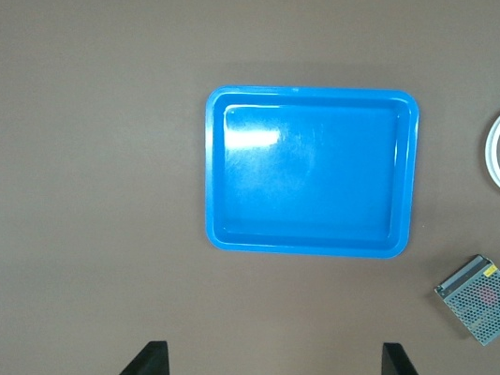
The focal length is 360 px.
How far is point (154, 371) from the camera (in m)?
0.136
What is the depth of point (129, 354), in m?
0.678
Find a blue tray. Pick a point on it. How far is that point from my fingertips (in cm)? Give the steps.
Where the fingertips would meet: at (275, 362), depth ~ 16.4 cm
Blue tray: at (310, 165), depth ~ 60.3 cm
Forward = object depth - fingertip depth = 60.3 - 16.4 = 43.9 cm
Right of the fingertips ~ 3.1 cm
Down from the fingertips ~ -16.1 cm
Total distance = sqrt(forward**2 + right**2 + down**2) = sqrt(43.9**2 + 3.1**2 + (-16.1)**2) = 46.9 cm
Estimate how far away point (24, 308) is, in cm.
67.3
